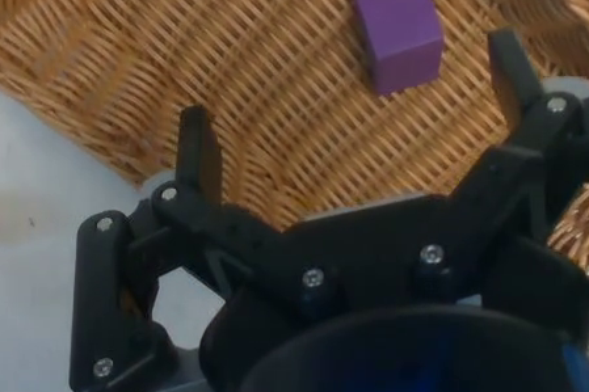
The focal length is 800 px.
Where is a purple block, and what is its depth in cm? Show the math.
Position in the image: (399, 17)
Endpoints: (363, 33), (437, 15)
Size in the image = √((437 − 363)² + (33 − 15)²) = 76 px
Actual size ≈ 3.1 cm
Distance = focal length × actual size / size in the image = 800 × 3.1 / 76 = 32.6 cm
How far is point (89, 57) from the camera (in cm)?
34.9
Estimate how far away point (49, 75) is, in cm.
33.2
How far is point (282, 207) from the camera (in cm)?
39.0
